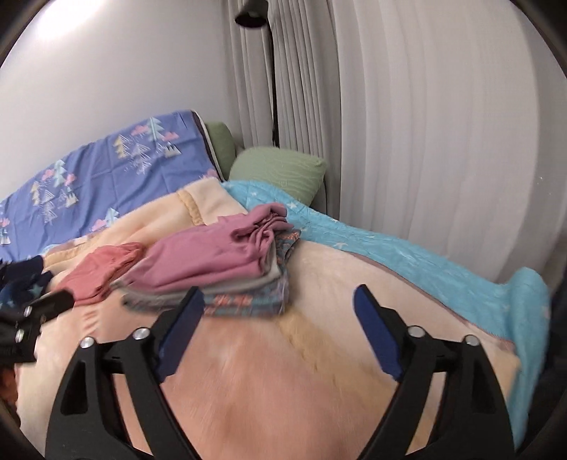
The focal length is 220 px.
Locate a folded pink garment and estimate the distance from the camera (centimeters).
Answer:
(209,254), 26.2 centimeters

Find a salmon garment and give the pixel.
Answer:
(102, 269)

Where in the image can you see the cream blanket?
[283, 382]

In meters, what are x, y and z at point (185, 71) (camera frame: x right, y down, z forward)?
(-0.609, -1.011, 1.012)

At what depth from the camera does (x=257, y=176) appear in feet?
2.659

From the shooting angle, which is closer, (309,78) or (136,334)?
(136,334)

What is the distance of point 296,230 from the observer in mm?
375

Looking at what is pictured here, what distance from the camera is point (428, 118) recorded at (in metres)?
0.442

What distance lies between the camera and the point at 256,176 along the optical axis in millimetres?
816

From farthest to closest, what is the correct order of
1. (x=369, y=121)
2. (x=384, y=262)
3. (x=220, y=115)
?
(x=220, y=115) > (x=369, y=121) > (x=384, y=262)

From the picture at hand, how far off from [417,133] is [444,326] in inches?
21.57

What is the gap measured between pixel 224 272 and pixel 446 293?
0.330 metres

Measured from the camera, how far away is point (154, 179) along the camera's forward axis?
89.1 centimetres

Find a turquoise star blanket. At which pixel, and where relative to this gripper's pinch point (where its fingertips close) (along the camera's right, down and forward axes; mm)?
(407, 258), offset (230, 15, 219)

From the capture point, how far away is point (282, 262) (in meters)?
0.255

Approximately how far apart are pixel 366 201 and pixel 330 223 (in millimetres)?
325

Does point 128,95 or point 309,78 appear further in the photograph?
point 128,95

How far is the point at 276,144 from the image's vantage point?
40.91 inches

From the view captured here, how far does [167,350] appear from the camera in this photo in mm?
64

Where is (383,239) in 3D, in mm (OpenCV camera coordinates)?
(212, 20, 413)

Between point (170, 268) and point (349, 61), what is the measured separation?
0.797m
